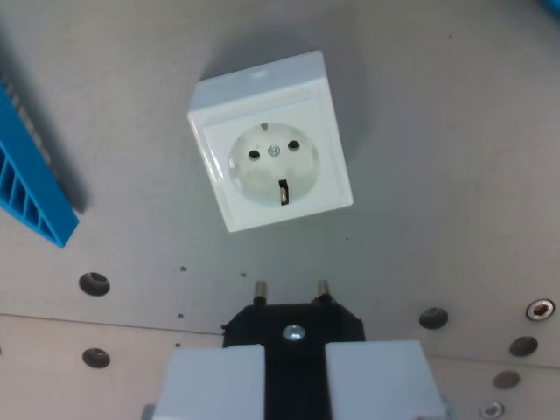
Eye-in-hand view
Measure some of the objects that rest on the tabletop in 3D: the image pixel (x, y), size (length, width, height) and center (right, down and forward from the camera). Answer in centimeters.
1. white power socket: [267, 136]; [6.0, 5.8, 5.1]; [-0.3, -3.4, 25.3] cm

